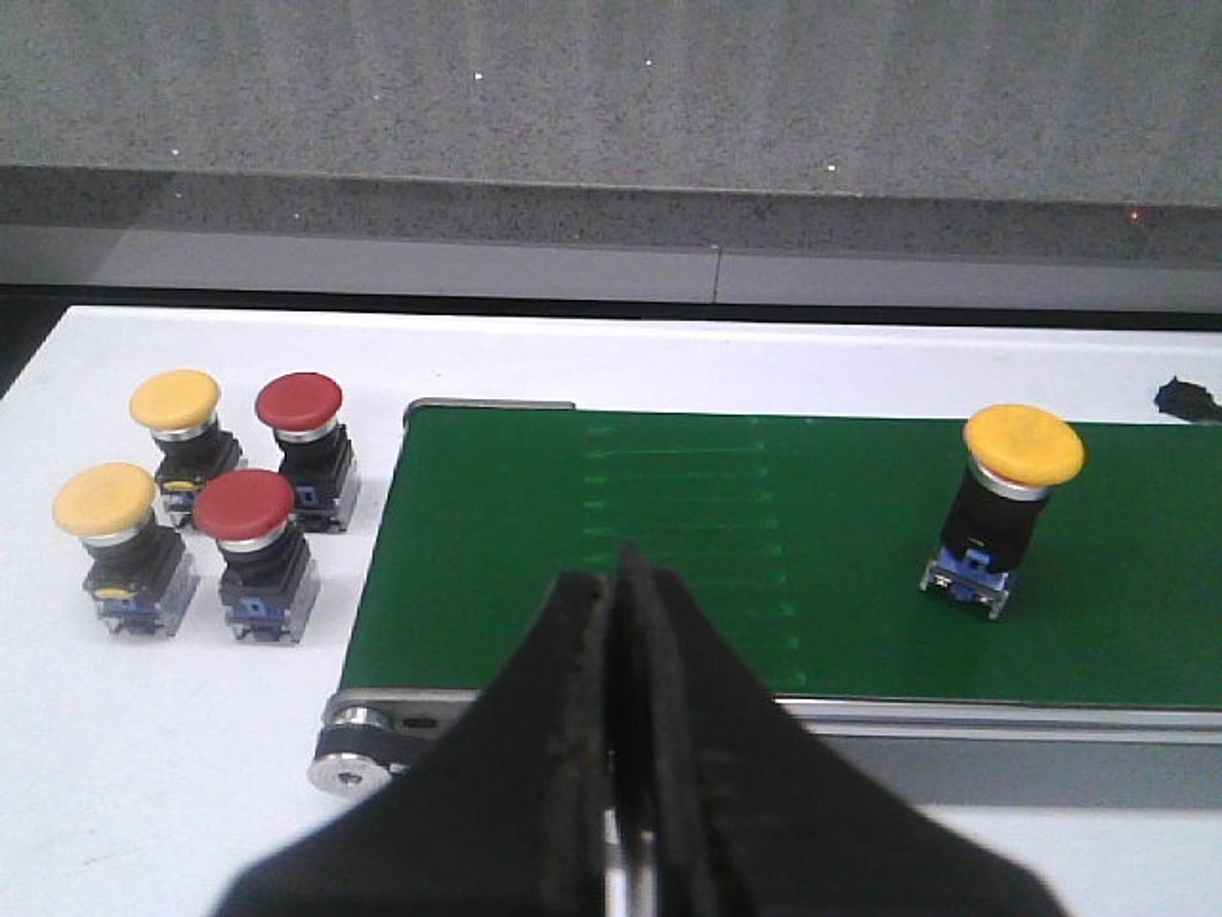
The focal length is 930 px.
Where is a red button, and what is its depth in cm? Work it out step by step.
Pixel: (243, 505)
Edge pixels: (195, 505), (293, 505)
Span in pixels = 293 − 195 = 98 px
Real span ≈ 3.8 cm
Depth = focal length × real span ÷ span in pixels = 930 × 3.8 ÷ 98 = 36.1 cm
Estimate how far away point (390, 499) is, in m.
0.397
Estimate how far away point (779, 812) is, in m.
0.067
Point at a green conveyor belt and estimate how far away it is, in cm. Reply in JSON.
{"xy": [799, 524], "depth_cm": 38.8}
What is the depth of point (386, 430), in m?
0.524
